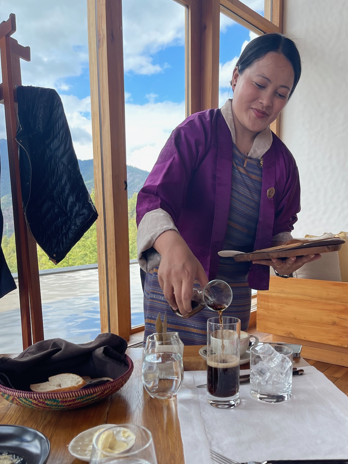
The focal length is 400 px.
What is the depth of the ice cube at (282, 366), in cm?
87.5
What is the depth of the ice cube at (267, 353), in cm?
89.5
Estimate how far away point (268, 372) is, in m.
0.875
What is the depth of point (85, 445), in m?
0.658
